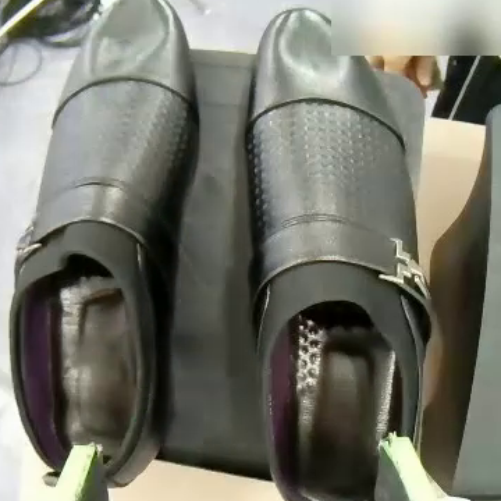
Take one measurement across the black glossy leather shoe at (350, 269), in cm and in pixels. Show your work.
Actual size ≈ 7.1 cm
Endpoints: (252, 277), (415, 264)
Apparent size = sqrt((415 - 252)^2 + (277 - 264)^2) = 164 px
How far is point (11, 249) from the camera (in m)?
1.321
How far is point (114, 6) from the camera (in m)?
0.258
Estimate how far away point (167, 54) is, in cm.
24.8
